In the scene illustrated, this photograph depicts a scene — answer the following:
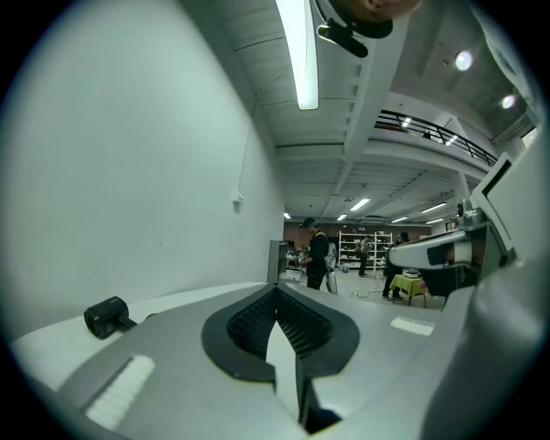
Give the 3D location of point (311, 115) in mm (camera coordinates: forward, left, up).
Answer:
(1408, -489, 1372)

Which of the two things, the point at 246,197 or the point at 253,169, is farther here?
the point at 253,169

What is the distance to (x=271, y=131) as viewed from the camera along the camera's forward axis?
5.895ft

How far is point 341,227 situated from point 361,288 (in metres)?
2.305

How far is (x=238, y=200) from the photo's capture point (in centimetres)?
95.2

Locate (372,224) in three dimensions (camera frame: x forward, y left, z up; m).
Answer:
(4.396, -3.867, -0.222)

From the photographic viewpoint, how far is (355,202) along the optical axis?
12.347 ft

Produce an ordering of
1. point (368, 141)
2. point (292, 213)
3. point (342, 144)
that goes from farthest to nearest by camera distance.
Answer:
point (292, 213), point (342, 144), point (368, 141)

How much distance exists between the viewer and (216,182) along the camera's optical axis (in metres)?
0.752

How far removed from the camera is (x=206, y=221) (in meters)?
0.685

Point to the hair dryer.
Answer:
(106,317)

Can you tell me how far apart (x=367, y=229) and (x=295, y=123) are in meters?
4.714

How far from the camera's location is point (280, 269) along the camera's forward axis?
2.007 m

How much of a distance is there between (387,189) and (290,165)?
9.319 ft

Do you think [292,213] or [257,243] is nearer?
[257,243]

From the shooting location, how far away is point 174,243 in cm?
48.6

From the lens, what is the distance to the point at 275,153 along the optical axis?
208.5 cm

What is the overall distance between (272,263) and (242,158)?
1416 mm
